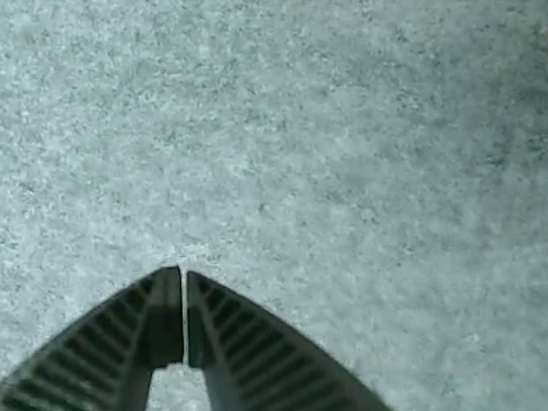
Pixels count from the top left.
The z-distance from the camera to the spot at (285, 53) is 28.3 centimeters.
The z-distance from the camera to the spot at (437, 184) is 27.4 centimeters.
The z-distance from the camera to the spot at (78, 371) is 9.7 centimeters.
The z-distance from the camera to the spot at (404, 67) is 27.4 centimeters.
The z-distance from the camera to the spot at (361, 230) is 28.2 centimeters.
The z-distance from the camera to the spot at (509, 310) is 27.2 centimeters.
